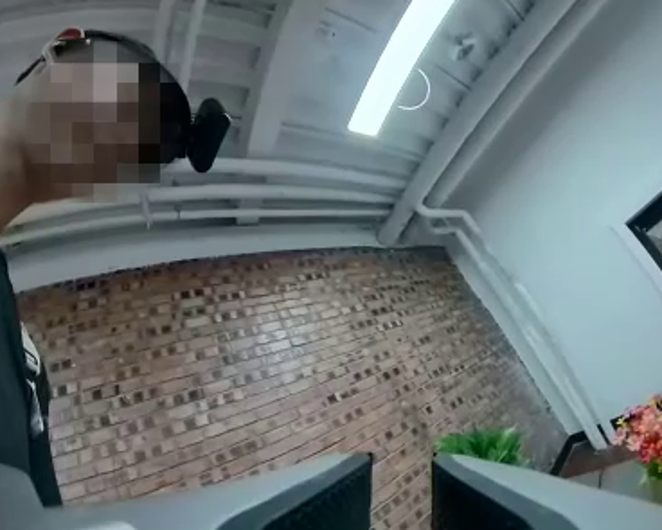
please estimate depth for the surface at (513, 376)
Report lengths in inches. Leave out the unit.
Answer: 70.4
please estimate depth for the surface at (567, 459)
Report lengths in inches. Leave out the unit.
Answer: 50.2
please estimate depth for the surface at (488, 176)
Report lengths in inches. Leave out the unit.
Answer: 85.3
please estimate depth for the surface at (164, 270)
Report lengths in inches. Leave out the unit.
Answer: 60.8
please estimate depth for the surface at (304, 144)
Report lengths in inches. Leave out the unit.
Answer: 79.9
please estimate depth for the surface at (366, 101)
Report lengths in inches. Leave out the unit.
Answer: 50.7
